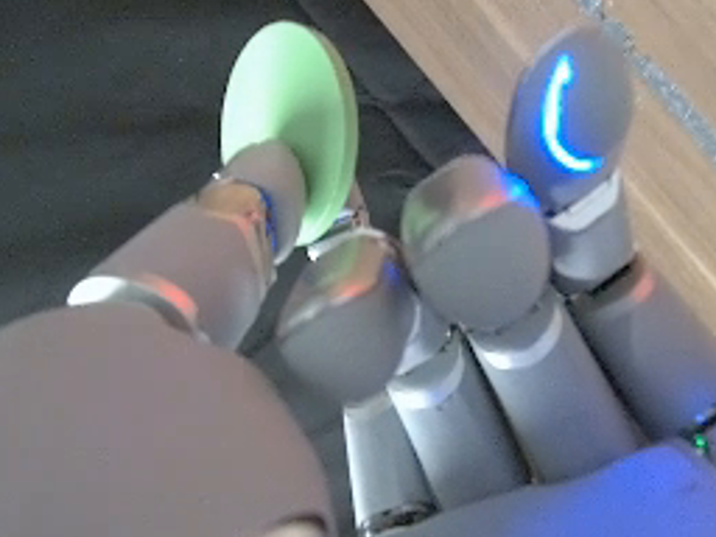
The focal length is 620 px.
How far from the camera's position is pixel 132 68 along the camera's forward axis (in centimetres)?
72.5

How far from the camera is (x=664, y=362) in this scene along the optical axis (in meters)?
0.09

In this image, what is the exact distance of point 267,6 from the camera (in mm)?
723

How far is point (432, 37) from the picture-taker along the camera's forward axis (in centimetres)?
58.5

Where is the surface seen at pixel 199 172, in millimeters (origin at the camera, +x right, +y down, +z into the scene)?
(-168, -92, 708)

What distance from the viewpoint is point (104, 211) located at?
0.71 meters

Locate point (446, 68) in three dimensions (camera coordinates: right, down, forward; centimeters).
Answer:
(8.5, -16.9, 59.9)

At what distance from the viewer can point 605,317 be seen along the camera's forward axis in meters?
0.09

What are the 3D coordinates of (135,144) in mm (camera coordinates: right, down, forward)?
(-237, -119, 715)

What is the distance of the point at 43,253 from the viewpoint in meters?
0.70

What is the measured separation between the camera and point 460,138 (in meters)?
0.69

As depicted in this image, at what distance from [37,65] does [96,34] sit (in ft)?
0.23

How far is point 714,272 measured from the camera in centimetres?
42.3
